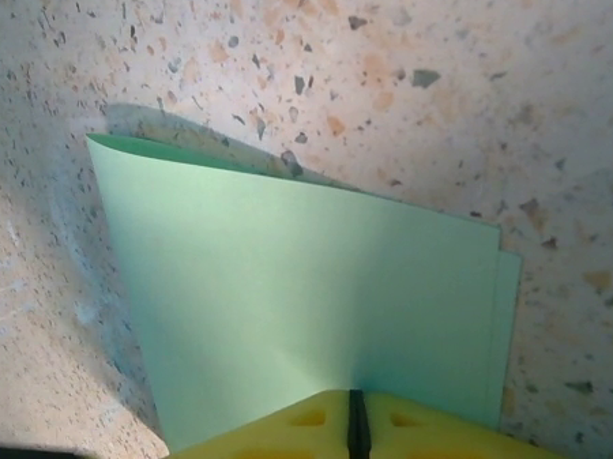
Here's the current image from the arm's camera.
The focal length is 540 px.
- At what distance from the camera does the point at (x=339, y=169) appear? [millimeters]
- 77 millimeters
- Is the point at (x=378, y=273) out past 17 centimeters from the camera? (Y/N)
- N
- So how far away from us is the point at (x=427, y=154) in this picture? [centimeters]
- 6.6 centimeters
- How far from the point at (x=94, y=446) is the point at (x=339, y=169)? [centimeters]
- 21.4 centimeters
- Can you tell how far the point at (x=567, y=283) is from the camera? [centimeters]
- 5.8 centimeters
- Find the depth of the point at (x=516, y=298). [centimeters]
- 6.4 centimeters
